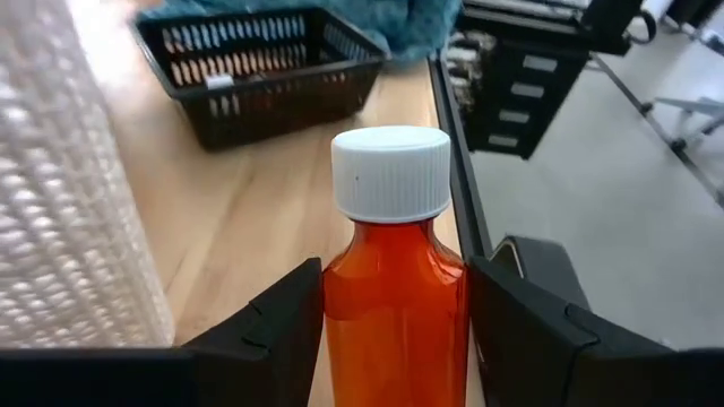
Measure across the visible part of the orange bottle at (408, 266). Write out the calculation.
Physical size ≈ 3.8 cm
Edge pixels: (327, 266), (465, 266)
Size in the image = 465 - 327 = 138 px
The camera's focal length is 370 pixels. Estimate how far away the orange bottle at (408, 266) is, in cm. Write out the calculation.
Distance from the camera = focal length * physical size / size in the image = 370 * 3.8 / 138 = 10.2 cm
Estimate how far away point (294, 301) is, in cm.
7.5
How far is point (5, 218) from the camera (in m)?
0.08
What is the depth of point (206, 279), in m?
0.19
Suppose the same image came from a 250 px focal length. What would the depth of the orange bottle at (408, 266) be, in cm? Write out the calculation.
Distance from the camera = focal length * physical size / size in the image = 250 * 3.8 / 138 = 6.9 cm
